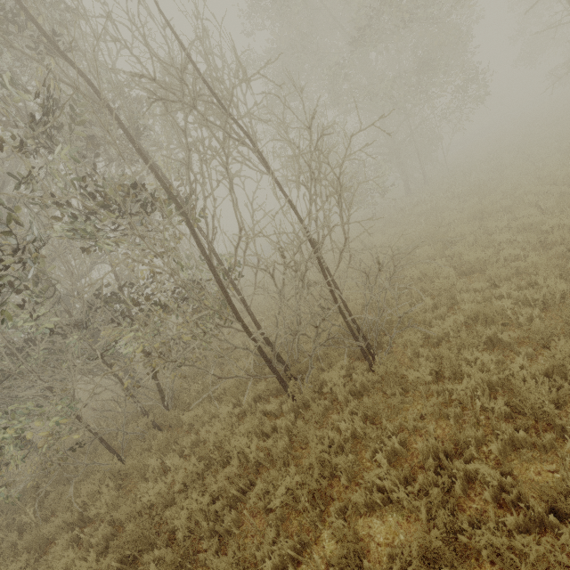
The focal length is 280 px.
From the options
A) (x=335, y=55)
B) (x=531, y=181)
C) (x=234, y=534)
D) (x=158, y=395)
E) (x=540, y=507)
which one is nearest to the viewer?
(x=540, y=507)

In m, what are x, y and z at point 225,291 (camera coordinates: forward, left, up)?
(5.67, 1.18, -0.13)

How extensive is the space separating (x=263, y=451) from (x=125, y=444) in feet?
13.8

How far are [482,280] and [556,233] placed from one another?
1.85 metres

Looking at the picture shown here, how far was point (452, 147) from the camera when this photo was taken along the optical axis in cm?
2930

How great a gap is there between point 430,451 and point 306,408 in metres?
2.75

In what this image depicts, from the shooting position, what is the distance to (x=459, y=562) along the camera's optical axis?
2742mm

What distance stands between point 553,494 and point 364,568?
211cm

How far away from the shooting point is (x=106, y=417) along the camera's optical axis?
692 cm

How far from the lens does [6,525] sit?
23.1ft

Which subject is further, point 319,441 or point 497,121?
point 497,121

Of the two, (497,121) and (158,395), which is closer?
(158,395)

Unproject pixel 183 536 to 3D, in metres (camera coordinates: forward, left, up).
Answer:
(4.72, 1.67, -4.17)

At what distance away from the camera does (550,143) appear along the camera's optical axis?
44.0 feet

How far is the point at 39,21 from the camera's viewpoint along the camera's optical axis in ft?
18.1

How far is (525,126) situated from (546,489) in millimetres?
25251

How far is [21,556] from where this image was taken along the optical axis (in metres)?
5.80

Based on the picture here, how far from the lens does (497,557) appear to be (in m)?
2.97

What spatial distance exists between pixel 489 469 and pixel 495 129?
3484 cm

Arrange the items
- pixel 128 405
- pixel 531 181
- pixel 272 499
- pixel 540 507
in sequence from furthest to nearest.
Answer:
pixel 531 181, pixel 128 405, pixel 272 499, pixel 540 507

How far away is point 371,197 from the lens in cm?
1592

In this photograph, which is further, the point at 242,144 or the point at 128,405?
the point at 128,405

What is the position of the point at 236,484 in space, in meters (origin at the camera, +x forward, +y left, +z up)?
(4.96, 0.84, -3.48)
